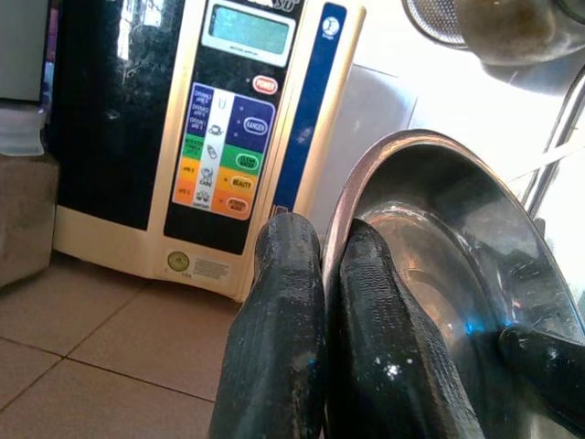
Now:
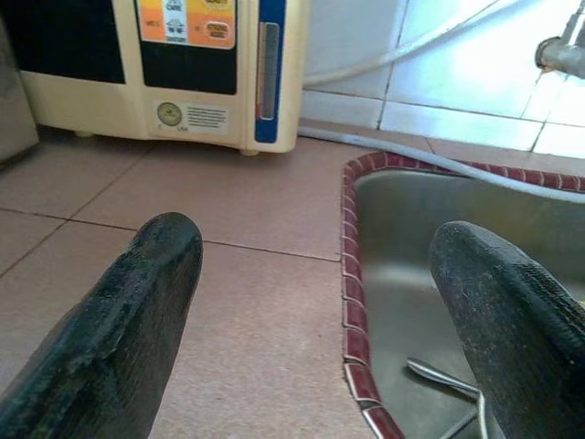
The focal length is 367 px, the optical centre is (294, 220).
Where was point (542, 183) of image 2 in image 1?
hidden
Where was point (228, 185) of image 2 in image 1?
[218, 333]
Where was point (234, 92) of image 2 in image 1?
[240, 253]
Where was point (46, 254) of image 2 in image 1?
[38, 397]
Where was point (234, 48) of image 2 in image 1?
[248, 220]
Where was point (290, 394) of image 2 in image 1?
out of view
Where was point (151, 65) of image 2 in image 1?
[173, 220]
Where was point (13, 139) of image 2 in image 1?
[28, 265]
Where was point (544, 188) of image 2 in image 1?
hidden
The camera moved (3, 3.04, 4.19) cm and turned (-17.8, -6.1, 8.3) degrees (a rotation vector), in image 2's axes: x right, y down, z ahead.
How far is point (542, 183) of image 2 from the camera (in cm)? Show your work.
In image 1: hidden, so can't triangulate
Estimated depth ≈ 39.2 cm
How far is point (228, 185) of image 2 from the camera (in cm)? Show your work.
In image 1: (218, 333)
Lens distortion: small
Corrected for the turn = (218, 333) rotated by (17.8, 6.1, -8.3) degrees = (269, 221)
Disparity in x = 269 - 228 = 41 px
Pixels from centre = 269 - 294 = -25 px
Depth = (focal length · move right - pixels from centre · move ahead) / disparity = (367 · 3 - (-25) · 4.19) / 41 = (1101 - (-104.75)) / 41 = 1205.75 / 41 = 29.4 cm
